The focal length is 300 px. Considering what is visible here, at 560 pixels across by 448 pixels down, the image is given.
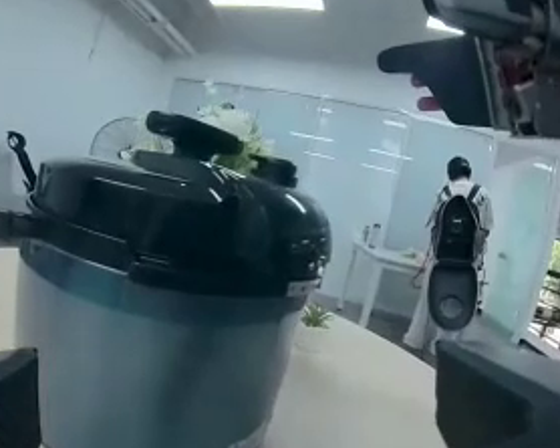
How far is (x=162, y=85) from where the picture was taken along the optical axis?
4263mm

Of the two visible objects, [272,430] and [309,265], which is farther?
[272,430]

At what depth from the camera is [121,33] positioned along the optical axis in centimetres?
320.1

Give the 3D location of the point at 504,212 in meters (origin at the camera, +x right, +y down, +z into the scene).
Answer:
(2.998, -0.126, 3.581)

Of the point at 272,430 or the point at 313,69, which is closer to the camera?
the point at 272,430

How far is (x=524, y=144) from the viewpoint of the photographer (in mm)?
3443

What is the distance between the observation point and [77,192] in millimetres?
154

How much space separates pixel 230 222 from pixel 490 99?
0.769 ft

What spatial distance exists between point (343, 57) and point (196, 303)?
444.8 centimetres

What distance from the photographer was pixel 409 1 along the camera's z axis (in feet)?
10.16

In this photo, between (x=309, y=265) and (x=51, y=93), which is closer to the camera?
(x=309, y=265)

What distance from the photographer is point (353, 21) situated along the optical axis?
12.336 feet

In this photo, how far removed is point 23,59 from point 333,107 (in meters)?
3.63

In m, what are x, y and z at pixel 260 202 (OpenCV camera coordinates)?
(-0.011, -0.013, 0.179)

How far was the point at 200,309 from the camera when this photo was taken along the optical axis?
168 millimetres

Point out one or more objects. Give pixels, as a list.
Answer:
- cooker [164,321]

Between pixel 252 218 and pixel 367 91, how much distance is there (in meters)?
4.21

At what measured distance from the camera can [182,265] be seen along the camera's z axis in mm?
160
